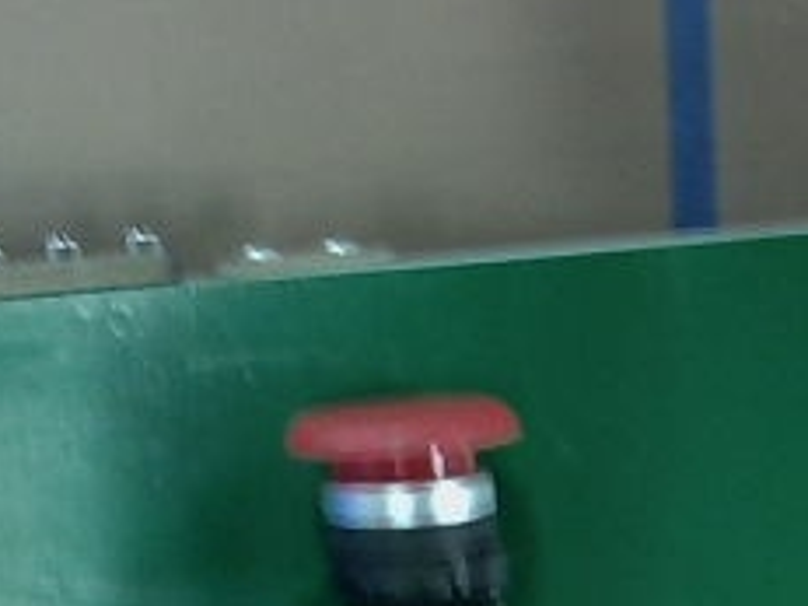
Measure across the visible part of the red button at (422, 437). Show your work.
Physical size ≈ 4.2 cm
Endpoints: (288, 447), (518, 431)
Apparent size = √((518 − 288)² + (447 − 431)²) = 231 px
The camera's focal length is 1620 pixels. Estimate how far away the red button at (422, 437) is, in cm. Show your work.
Depth = focal length × physical size ÷ apparent size = 1620 × 4.2 ÷ 231 = 29.5 cm
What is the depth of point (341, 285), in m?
0.293
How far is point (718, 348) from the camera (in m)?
0.294
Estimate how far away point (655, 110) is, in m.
0.355
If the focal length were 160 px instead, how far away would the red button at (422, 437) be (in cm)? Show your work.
Depth = focal length × physical size ÷ apparent size = 160 × 4.2 ÷ 231 = 2.9 cm
